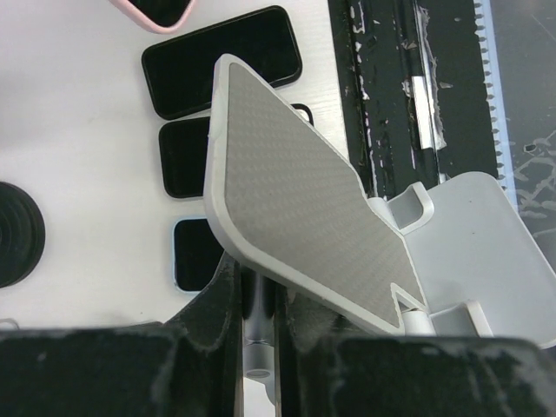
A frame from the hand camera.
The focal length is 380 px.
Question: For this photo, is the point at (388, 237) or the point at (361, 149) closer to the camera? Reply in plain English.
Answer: Should be the point at (388, 237).

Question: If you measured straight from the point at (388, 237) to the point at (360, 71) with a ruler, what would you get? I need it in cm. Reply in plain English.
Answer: They're about 27.7cm apart.

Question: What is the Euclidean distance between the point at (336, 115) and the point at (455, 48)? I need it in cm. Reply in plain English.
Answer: 12.7cm or so.

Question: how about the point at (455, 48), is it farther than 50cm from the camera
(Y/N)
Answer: N

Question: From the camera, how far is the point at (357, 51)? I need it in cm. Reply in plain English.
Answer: Somewhere near 36.4cm.

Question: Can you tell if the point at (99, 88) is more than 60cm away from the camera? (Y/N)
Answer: N

